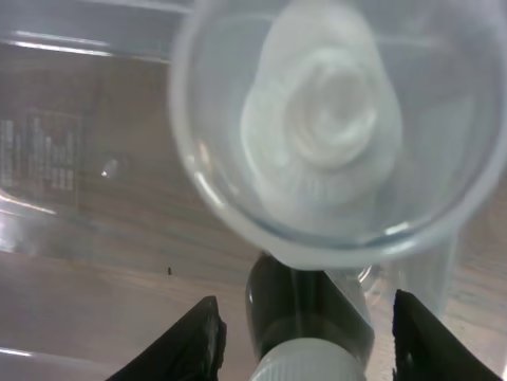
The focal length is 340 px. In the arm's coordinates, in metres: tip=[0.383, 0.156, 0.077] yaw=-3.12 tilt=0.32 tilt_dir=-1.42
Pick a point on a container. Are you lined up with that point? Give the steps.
Container: pixel (88, 220)
Going straight down, the gripper lands at: (300, 239)
Offset right in the picture ≈ -0.117 m
Offset up in the picture ≈ 0.008 m
Picture right, in the arm's axes = (cos(yaw), sin(yaw)) = (cos(-3.12), sin(-3.12)) = (-1.000, -0.022)
Picture up, in the arm's axes = (-sin(yaw), cos(yaw)) = (0.022, -1.000)
Move = offset right × picture right + offset up × picture up = -0.117 × (-1.000, -0.022) + 0.008 × (0.022, -1.000) = (0.117, -0.005) m
New position = tip + move = (0.383, 0.156) + (0.117, -0.005) = (0.500, 0.151) m
Length of the move = √(0.117² + (-0.005)²) = 0.117 m
Lined up (within 0.02 m)? 0.117 ≥ 0.02, so no
